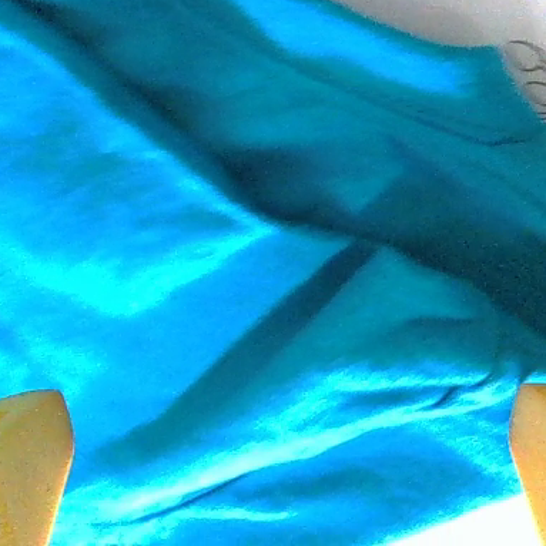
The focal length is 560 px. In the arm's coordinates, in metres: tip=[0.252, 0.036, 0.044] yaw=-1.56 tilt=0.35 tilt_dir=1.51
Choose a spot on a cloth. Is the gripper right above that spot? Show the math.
Cloth: pixel (288, 240)
Spot straight below the gripper: (327, 337)
Offset right in the picture ≈ -0.010 m
Offset up in the picture ≈ 0.017 m
Picture right, in the arm's axes = (cos(yaw), sin(yaw)) = (cos(-1.56), sin(-1.56)) = (0.011, -1.000)
Picture up, in the arm's axes = (-sin(yaw), cos(yaw)) = (1.000, 0.011)
Move = offset right × picture right + offset up × picture up = -0.010 × (0.011, -1.000) + 0.017 × (1.000, 0.011) = (0.017, 0.010) m
Target = tip + move = (0.252, 0.036) + (0.017, 0.010) = (0.269, 0.046) m
Distance to move = √(0.017² + 0.010²) = 0.01972 m
Lined up (within 0.02 m)? 0.01972 < 0.02, so yes
